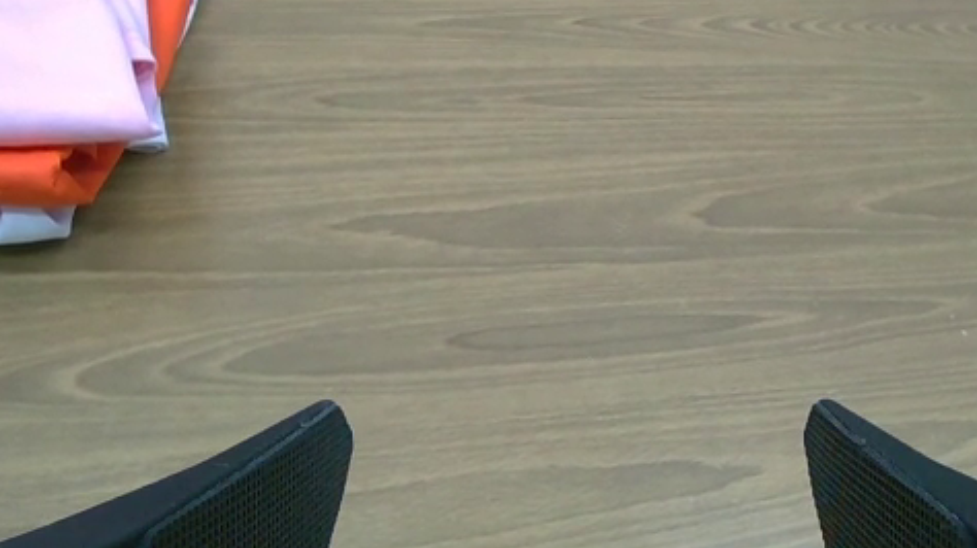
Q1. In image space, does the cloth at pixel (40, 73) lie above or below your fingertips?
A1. above

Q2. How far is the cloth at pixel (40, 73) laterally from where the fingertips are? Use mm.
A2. left: 224

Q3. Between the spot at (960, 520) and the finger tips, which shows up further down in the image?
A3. the spot at (960, 520)

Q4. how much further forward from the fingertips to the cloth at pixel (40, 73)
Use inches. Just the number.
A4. 8.0

